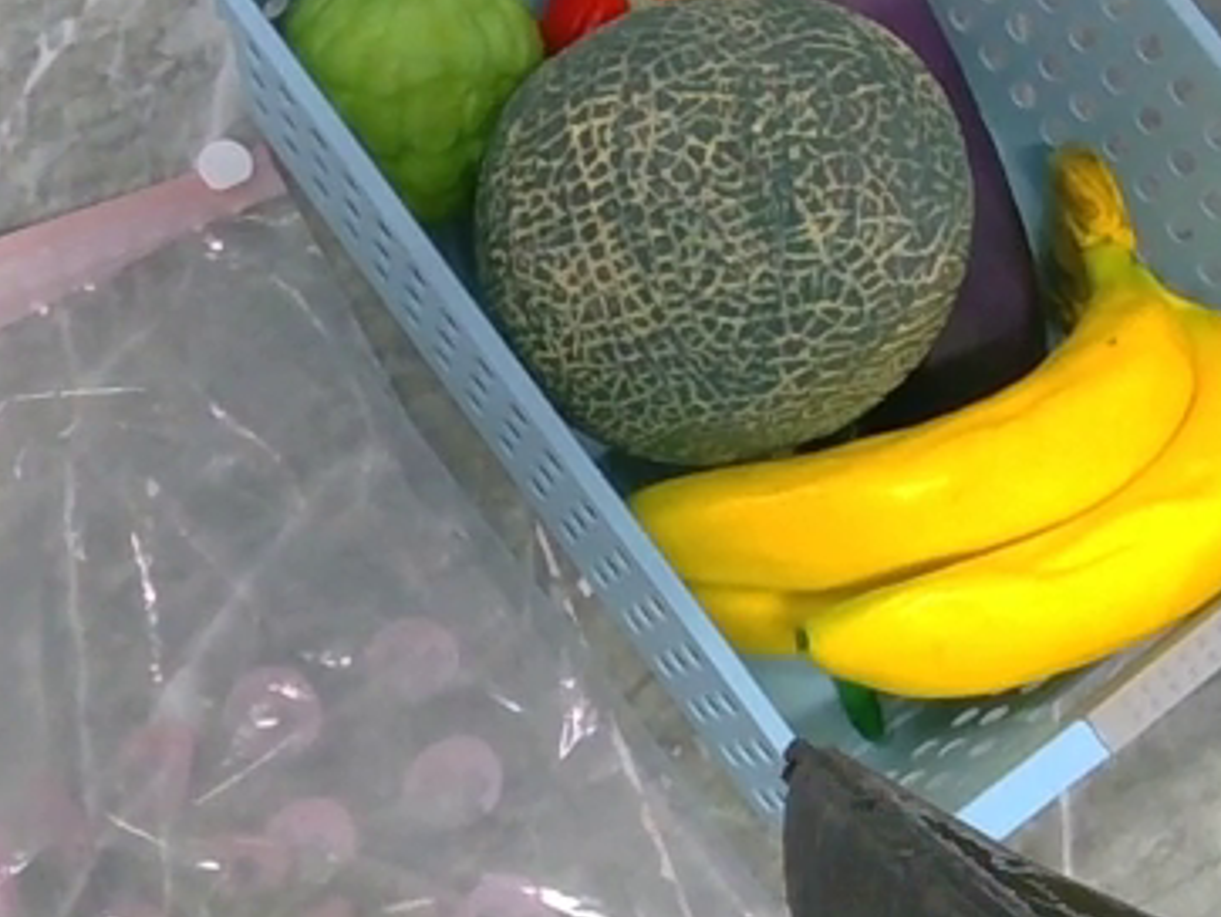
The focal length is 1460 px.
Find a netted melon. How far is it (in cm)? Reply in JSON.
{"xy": [723, 166], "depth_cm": 31.3}
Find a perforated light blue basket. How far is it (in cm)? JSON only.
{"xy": [1101, 65], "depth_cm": 40.2}
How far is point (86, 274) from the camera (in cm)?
42.2
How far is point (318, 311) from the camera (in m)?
0.426
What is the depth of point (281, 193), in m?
0.432
